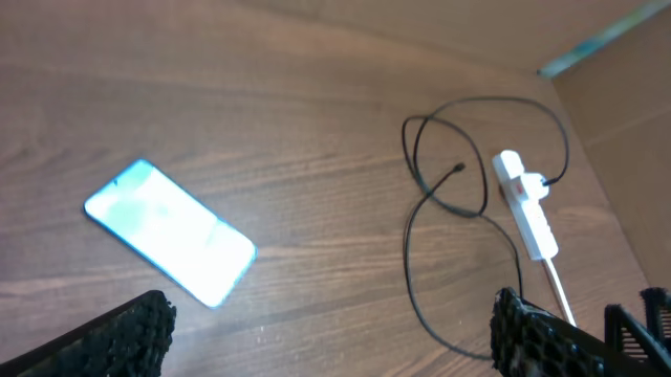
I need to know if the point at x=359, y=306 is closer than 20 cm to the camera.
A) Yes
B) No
B)
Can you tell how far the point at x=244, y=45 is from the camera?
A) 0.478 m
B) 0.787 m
A)
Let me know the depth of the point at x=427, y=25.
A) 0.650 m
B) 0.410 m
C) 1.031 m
A)
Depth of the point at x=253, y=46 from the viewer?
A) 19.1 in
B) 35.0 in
A)
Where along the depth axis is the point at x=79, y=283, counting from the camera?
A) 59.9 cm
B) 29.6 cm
B)
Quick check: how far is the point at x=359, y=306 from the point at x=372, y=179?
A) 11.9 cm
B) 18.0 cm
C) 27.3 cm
B)
